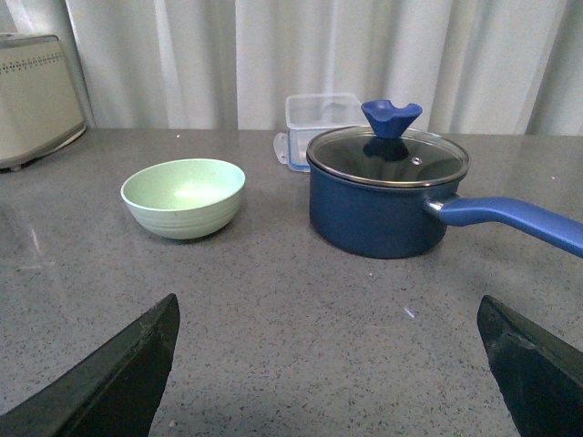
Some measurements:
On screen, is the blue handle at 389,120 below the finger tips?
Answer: no
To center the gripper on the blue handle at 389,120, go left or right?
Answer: right
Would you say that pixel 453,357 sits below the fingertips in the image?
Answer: yes
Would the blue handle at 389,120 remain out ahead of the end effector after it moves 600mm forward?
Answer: no
